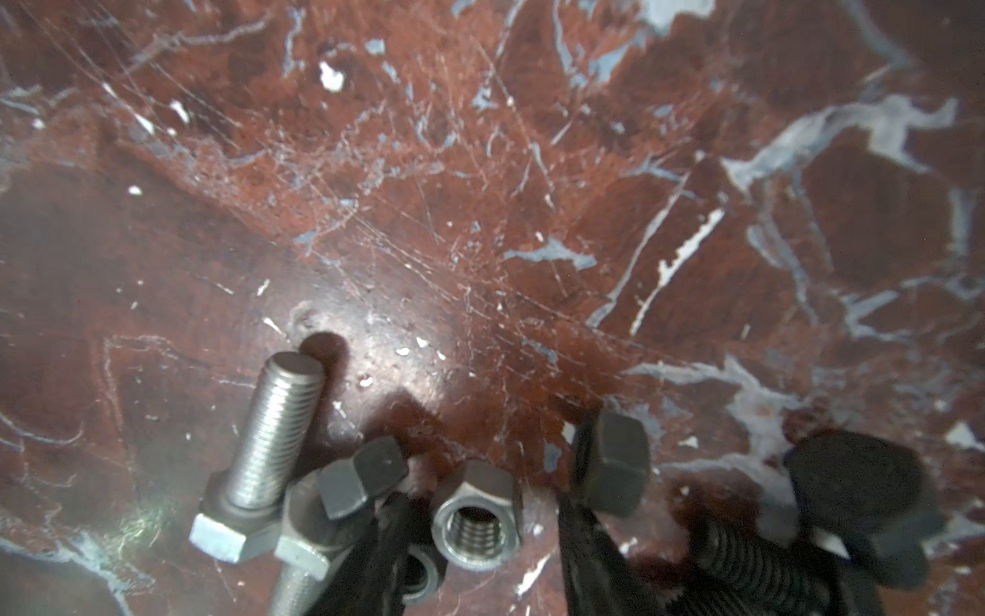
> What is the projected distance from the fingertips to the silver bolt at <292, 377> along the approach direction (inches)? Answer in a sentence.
Moving straight along its axis, the tool tip reaches the level of the silver bolt at <292, 377> after 0.3 in.
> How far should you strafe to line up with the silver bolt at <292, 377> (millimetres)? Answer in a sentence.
Centering the tool tip on the silver bolt at <292, 377> calls for a sideways translation of 48 mm to the left.
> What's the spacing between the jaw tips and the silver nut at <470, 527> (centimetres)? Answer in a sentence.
Distance from the claw tips to the silver nut at <470, 527> is estimated at 1.0 cm.
